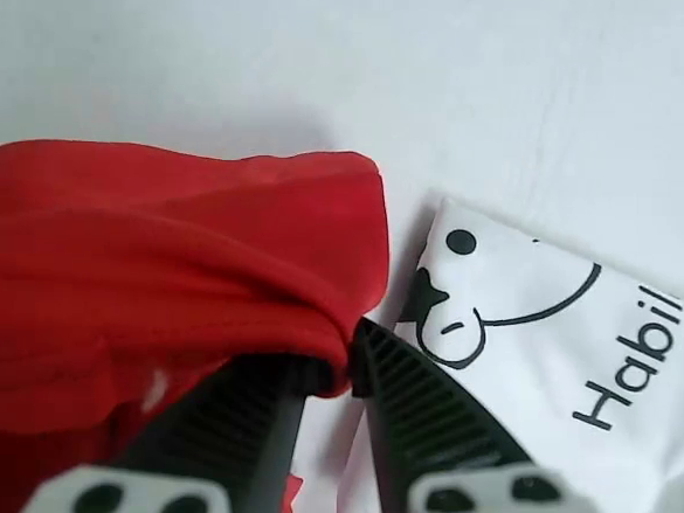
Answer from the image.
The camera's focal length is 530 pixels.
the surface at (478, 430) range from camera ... 0.091 metres
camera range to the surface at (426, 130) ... 0.210 metres
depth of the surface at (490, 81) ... 0.212 metres
